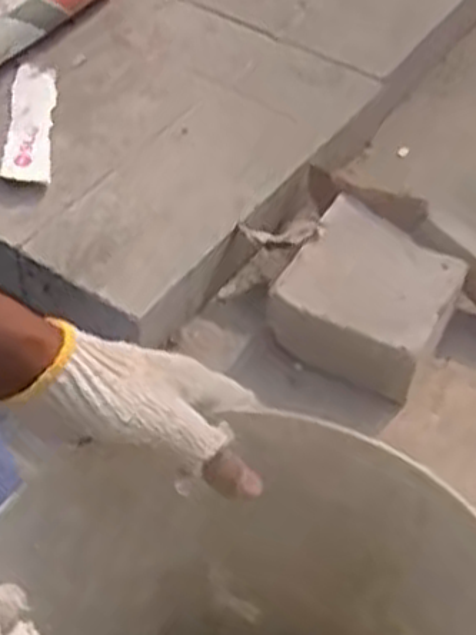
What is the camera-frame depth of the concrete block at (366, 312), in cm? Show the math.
Edge pixels: (292, 258), (437, 344)
Real size parallel to the image plane ≈ 21.7 cm
Size in pixels = √((437 − 292)² + (344 − 258)²) = 169 px
Focal length ≈ 1050 px
Distance from the camera = focal length × real size ÷ size in pixels = 1050 × 21.7 ÷ 169 = 134.8 cm
